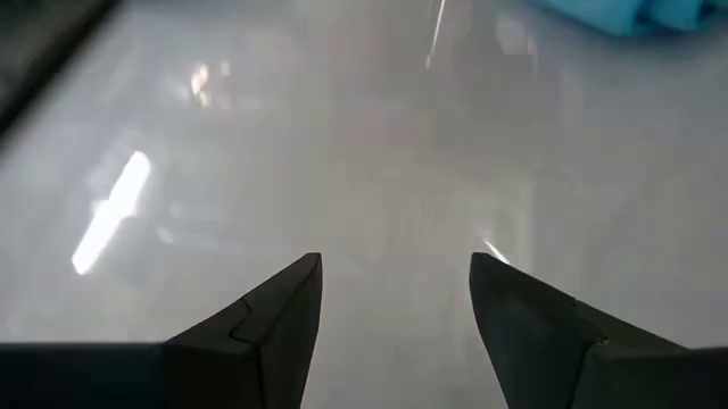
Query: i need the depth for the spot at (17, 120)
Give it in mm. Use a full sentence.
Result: In camera coordinates, the spot at (17, 120) has a depth of 319 mm.
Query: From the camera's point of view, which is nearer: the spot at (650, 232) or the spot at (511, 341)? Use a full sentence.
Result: Between the spot at (650, 232) and the spot at (511, 341), the one more in the foreground is the spot at (511, 341).
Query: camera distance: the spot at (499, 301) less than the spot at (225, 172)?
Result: Yes.
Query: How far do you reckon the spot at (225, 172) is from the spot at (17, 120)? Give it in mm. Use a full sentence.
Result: The actual distance between the spot at (225, 172) and the spot at (17, 120) is close to 238 mm.
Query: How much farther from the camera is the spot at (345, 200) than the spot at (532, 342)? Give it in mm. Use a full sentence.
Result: The spot at (345, 200) sits deeper in the scene than the spot at (532, 342), by 129 mm.
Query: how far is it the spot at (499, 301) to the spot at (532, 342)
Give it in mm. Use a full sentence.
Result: The vector from the spot at (499, 301) to the spot at (532, 342) has a length of 14 mm.
